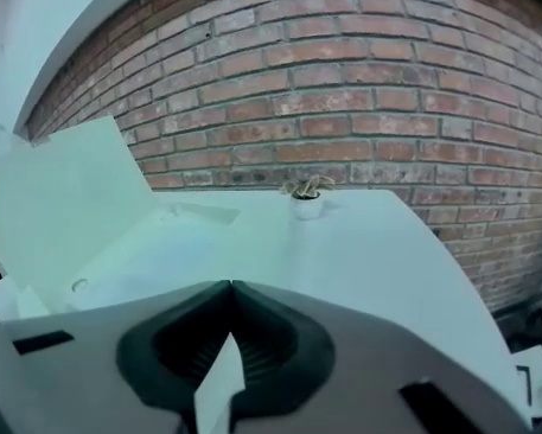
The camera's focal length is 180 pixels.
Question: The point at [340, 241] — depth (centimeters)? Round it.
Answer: 28

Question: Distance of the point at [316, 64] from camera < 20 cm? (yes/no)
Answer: No

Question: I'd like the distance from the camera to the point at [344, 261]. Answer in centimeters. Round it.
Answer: 24

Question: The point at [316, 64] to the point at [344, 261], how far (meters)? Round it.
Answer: 0.40

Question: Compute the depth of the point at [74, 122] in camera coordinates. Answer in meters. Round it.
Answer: 0.47

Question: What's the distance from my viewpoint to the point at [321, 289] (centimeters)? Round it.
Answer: 21

